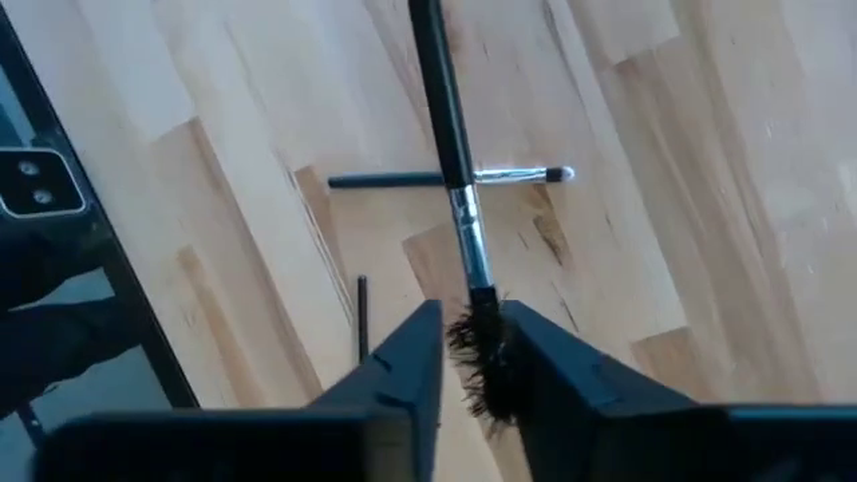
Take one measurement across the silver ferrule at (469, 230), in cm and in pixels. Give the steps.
True size ≈ 2.1 cm
Edge pixels: (461, 188), (481, 287)
Apparent size = √((481 − 461)² + (287 − 188)²) = 101 px
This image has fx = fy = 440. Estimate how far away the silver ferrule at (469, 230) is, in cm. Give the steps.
Distance from the camera = focal length × true size ÷ apparent size = 440 × 2.1 ÷ 101 = 9.1 cm
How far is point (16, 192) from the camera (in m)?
0.25
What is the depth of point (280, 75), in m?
0.26
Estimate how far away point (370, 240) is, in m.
0.26
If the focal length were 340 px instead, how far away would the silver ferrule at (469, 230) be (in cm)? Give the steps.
Distance from the camera = focal length × true size ÷ apparent size = 340 × 2.1 ÷ 101 = 7.1 cm
